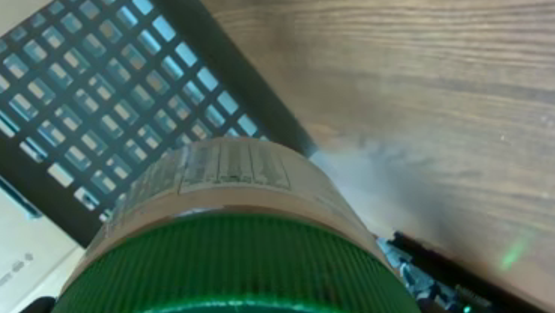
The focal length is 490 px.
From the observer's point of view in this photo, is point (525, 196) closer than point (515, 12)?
No

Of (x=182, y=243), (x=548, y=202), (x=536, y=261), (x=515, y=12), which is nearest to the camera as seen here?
(x=182, y=243)

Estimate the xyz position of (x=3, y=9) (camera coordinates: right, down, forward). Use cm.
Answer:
(-44.5, -23.8, 75.4)

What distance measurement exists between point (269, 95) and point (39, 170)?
27.0cm

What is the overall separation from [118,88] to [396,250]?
396mm

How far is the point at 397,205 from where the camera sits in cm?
55.2

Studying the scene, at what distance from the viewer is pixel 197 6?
52.9 centimetres

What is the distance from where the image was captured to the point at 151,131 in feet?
1.696

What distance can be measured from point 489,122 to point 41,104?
15.45 inches

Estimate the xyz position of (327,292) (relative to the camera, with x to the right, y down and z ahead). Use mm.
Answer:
(7, 20, 73)

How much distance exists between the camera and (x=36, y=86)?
0.456 meters

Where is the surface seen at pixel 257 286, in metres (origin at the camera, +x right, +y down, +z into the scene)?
(-0.003, 0.019, 0.070)

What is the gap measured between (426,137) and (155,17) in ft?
0.999

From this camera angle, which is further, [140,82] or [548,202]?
[140,82]

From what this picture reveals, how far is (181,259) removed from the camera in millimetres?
74

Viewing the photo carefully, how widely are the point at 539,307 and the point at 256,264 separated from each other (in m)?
0.475

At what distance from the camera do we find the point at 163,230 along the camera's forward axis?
3.22 inches

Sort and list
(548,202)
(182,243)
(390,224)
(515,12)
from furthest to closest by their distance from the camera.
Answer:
(390,224) → (548,202) → (515,12) → (182,243)

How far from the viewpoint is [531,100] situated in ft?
0.842

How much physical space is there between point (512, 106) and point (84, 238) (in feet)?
1.333

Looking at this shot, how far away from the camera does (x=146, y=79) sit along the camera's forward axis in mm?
508

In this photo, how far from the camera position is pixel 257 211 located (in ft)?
0.282

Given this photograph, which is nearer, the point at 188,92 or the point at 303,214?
the point at 303,214
